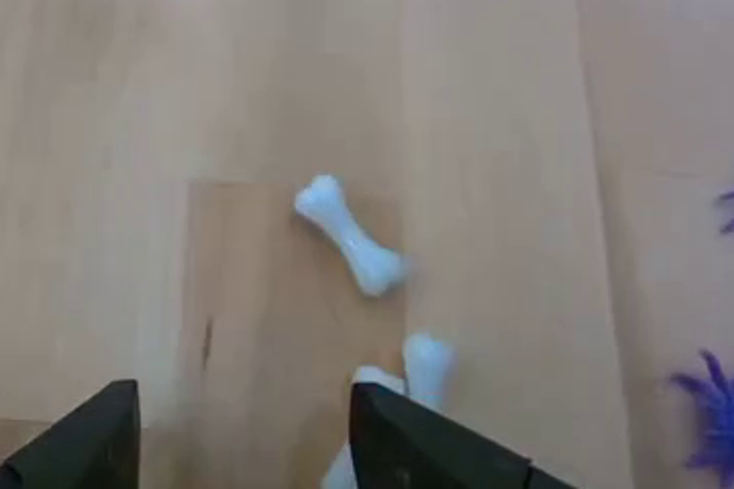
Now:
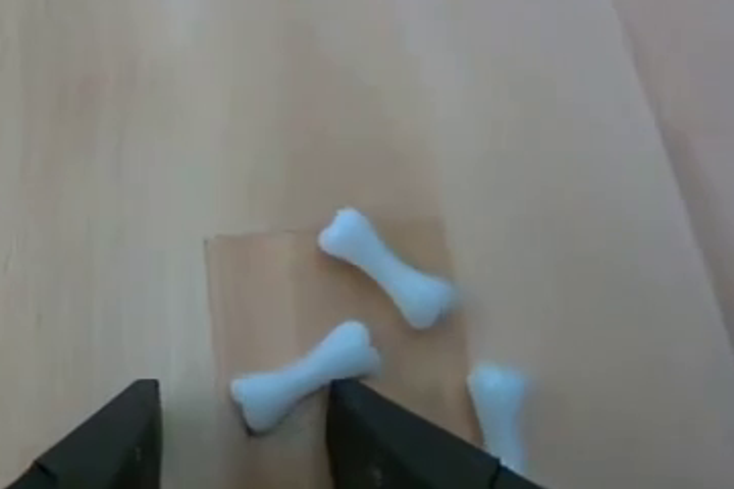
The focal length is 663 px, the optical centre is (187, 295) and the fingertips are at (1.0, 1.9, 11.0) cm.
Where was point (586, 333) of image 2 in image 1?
[507, 321]
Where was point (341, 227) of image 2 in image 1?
[317, 192]
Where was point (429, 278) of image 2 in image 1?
[384, 251]
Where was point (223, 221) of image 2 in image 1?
[209, 169]
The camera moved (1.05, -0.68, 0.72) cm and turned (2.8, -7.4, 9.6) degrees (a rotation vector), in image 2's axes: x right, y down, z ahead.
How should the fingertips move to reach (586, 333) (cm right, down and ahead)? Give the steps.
Same point in image 1: (507, 321)
Lens distortion: small
With the camera's turn undone = (507, 321) rotated by (-2.8, 7.4, -9.6) degrees = (623, 291)
Parallax in y = 291 − 333 = -42 px
Pixels from centre = 291 − 295 = -4 px
Depth = (focal length × move down − pixels from centre × move ahead) / parallax = (663 × (-0.68) − (-4) × 0.72) / (-42) = (-450.84 − (-2.88)) / (-42) = -447.96 / (-42) = 10.7 cm
Right of the camera = (x − centre x) × depth / focal length = (586 − 187) × 10.7 / 663 = 6.4 cm
Down from the camera = (y − centre y) × depth / focal length = (333 − 295) × 10.7 / 663 = 0.6 cm
From the fingertips = (right, down, depth) − fingertips = (6.4, 0.6, 10.7) − (1.0, 1.9, 11.0) = (5.4, -1.3, -0.3) cm
Would closing now pinch that exact spot? no
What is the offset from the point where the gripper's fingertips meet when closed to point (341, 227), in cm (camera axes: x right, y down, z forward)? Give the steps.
Same point in image 1: (317, 192)
Lens distortion: small
With the camera's turn undone = (317, 192) rotated by (-2.8, 7.4, -9.6) degrees = (390, 194)
Parallax in x = 390 − 341 = 49 px
Pixels from centre = 390 − 187 = 203 px
Depth = (focal length × move right − pixels from centre × move ahead) / parallax = (663 × 1.05 − 203 × 0.72) / 49 = (696.15 − 146.16) / 49 = 549.99 / 49 = 11.2 cm
Right of the camera = (x − centre x) × depth / focal length = (341 − 187) × 11.2 / 663 = 2.6 cm
Down from the camera = (y − centre y) × depth / focal length = (227 − 295) × 11.2 / 663 = -1.1 cm
From the fingertips = (right, down, depth) − fingertips = (2.6, -1.1, 11.2) − (1.0, 1.9, 11.0) = (1.6, -3.0, 0.2) cm
Would closing now pinch that exact spot? no
